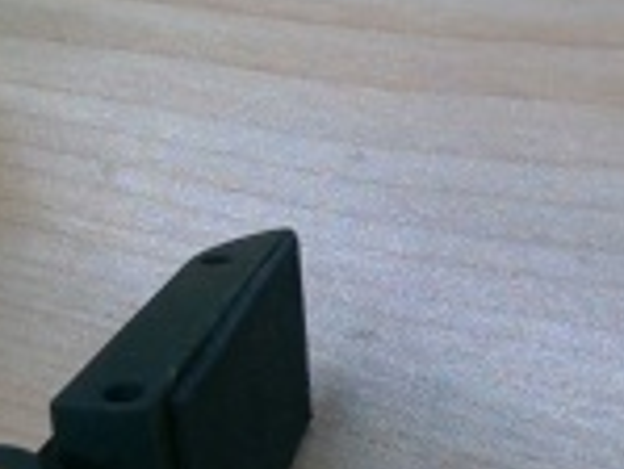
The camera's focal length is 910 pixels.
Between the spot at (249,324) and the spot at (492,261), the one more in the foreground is the spot at (249,324).
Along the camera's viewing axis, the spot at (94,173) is 12.9 centimeters out.
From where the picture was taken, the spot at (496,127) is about 12.1 centimeters away.
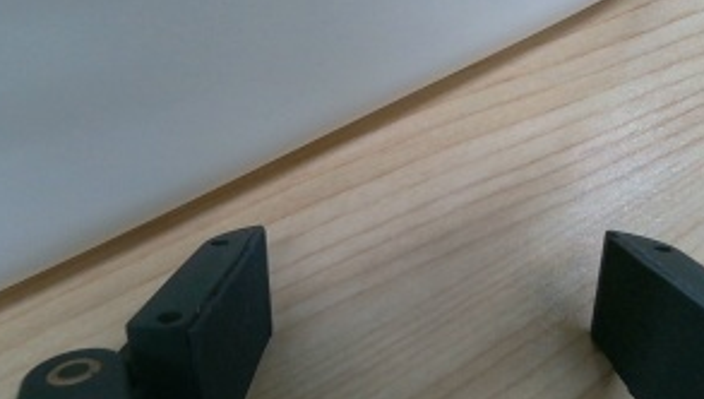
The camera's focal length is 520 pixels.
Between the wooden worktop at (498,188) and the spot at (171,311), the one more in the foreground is the spot at (171,311).
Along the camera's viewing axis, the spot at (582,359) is 10.0 centimeters out.
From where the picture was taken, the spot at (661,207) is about 11.8 centimeters away.
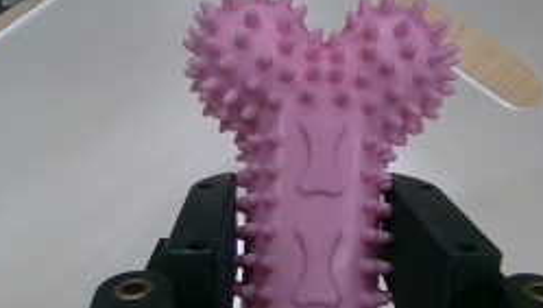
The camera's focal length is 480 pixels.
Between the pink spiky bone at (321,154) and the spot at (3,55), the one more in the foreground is the pink spiky bone at (321,154).
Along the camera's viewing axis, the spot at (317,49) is 9.5 centimeters out.
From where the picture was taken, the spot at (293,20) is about 9.7 centimeters away.
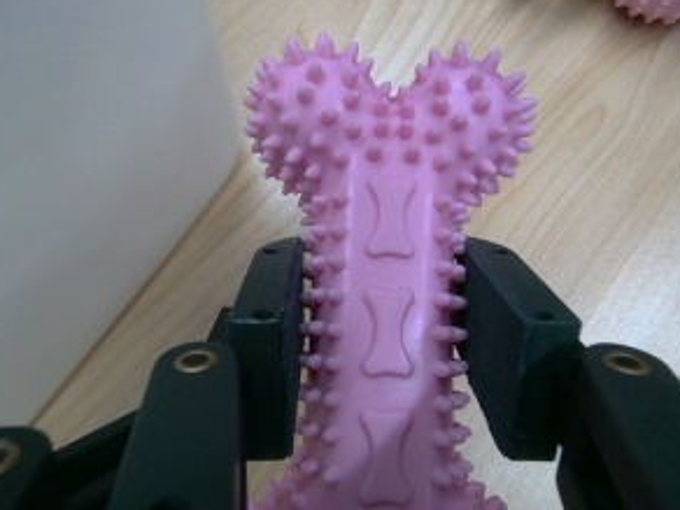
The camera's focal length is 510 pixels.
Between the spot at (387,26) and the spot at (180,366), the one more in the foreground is the spot at (180,366).
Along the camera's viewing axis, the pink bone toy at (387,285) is 8.5 centimeters out.
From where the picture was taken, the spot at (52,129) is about 10.0 centimeters away.
